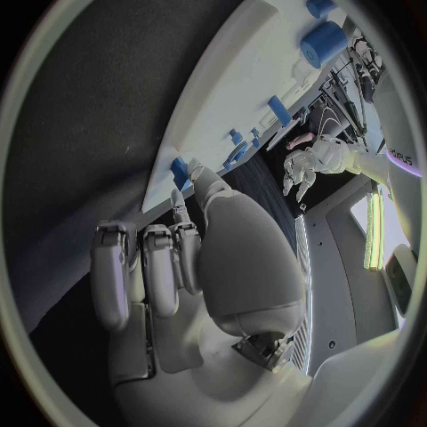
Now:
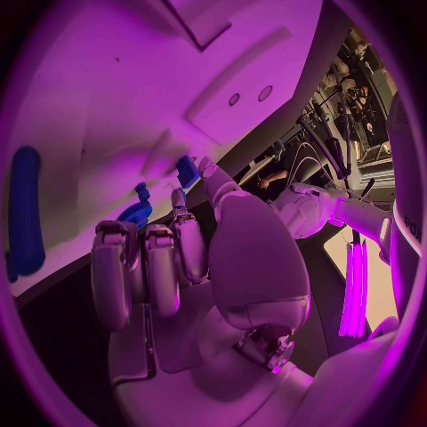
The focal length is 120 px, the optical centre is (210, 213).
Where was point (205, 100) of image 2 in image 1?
[289, 95]
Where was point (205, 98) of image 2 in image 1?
[289, 94]
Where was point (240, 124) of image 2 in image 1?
[292, 102]
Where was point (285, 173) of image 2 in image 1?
[310, 135]
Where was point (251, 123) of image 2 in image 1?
[296, 100]
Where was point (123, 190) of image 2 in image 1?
[249, 131]
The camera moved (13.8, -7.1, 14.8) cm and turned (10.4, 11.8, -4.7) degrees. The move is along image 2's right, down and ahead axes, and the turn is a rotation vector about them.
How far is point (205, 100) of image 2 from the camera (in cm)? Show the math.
Same point in image 1: (289, 95)
Lens distortion: too large to triangulate
Depth by eye ≈ 8.1 cm
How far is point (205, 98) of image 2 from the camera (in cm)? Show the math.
Same point in image 1: (289, 94)
Lens distortion: too large to triangulate
Depth by eye ≈ 8.0 cm
